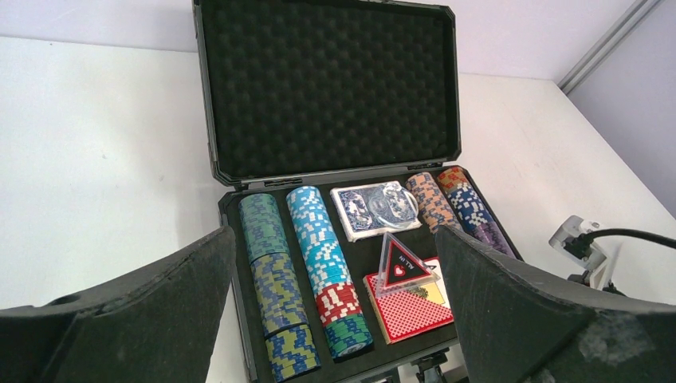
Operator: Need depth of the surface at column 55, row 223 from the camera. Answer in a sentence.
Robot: I'd estimate 345 millimetres.
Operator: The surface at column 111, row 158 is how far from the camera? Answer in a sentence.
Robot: The surface at column 111, row 158 sits about 405 millimetres away.
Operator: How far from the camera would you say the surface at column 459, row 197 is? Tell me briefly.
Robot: Estimated at 430 millimetres.
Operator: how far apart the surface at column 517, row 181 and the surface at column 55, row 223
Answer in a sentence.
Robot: They're about 639 millimetres apart.
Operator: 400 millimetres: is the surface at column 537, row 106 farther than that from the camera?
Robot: yes
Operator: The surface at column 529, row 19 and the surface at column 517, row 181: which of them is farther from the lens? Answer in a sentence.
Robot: The surface at column 529, row 19 lies farther out.
